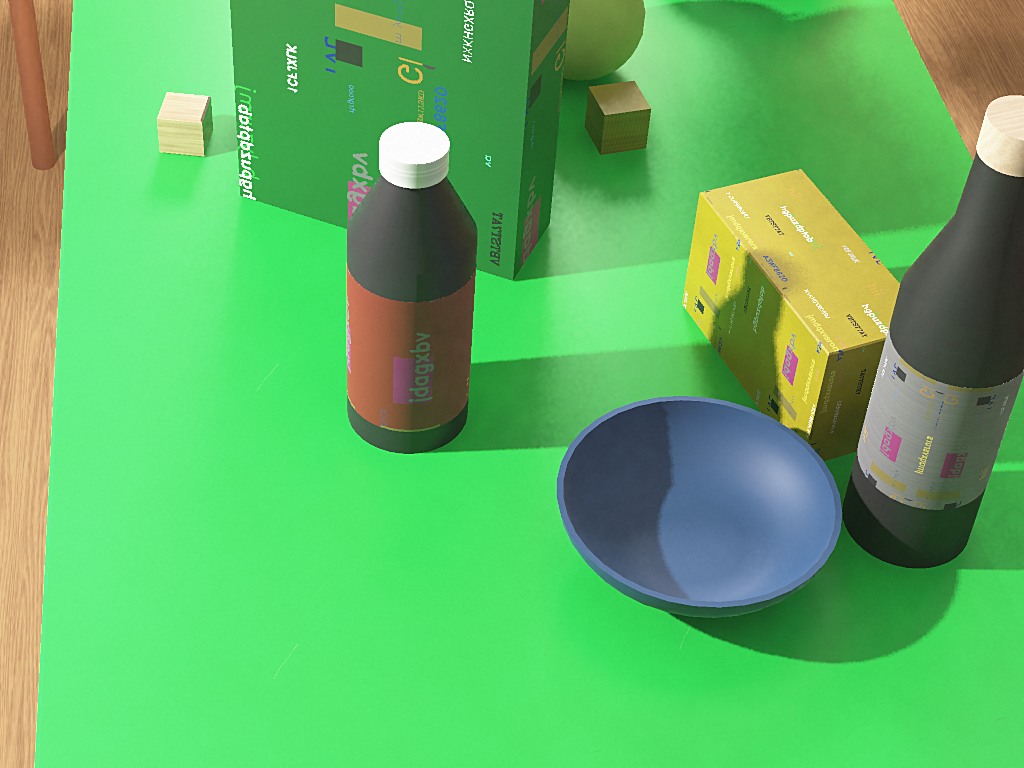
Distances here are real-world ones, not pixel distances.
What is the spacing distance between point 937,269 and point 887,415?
0.08 metres

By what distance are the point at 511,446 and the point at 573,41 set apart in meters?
0.29

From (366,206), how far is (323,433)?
131 millimetres

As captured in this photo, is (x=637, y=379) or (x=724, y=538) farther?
(x=637, y=379)

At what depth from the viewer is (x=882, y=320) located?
34.72 inches

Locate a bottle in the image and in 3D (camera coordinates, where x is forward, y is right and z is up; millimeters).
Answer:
(410, 298), at (839, -45, 38)

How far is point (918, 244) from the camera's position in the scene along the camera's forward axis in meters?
1.04

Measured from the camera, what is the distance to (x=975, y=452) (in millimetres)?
823

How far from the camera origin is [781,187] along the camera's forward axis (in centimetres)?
95.0

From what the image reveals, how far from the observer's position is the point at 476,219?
3.227ft

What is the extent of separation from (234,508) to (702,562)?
21.5 centimetres

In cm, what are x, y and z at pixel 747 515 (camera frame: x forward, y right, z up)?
(88.6, 10.9, -6.1)

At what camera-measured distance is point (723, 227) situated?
0.93 m

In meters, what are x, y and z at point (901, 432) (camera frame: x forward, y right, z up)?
(0.824, 0.168, -0.021)

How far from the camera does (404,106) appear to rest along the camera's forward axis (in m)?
0.95

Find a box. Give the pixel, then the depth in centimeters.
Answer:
[791, 304], 88.6 centimeters

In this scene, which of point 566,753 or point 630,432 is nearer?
point 566,753

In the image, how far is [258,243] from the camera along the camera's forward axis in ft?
3.32

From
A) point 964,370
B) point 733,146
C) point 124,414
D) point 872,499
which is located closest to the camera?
point 964,370
